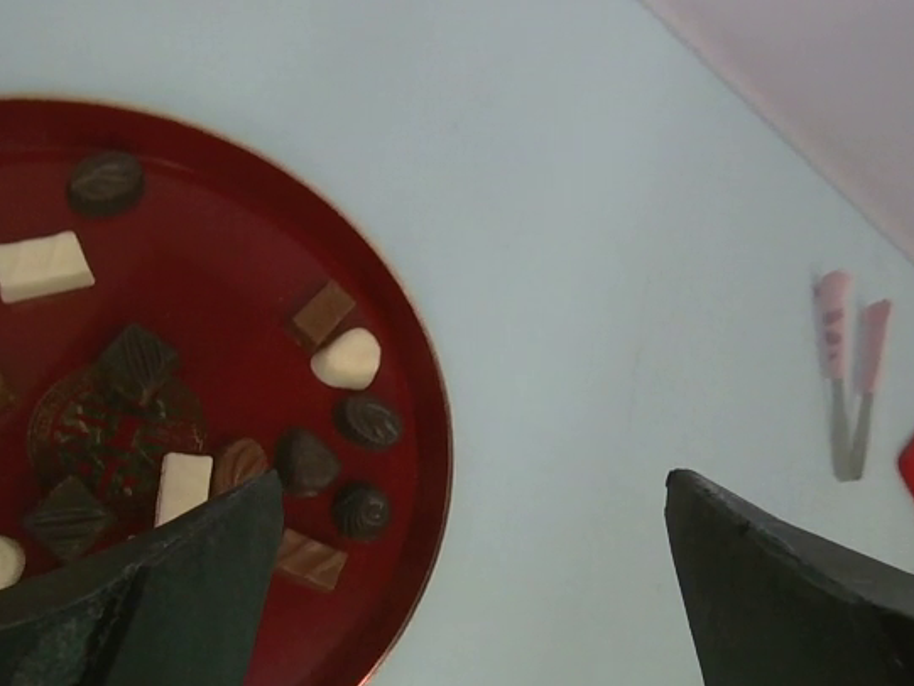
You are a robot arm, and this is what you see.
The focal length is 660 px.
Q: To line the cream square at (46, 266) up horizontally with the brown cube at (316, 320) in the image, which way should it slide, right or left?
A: right
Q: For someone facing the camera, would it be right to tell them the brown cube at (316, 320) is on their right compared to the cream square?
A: no
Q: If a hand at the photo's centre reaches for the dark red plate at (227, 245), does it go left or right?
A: left
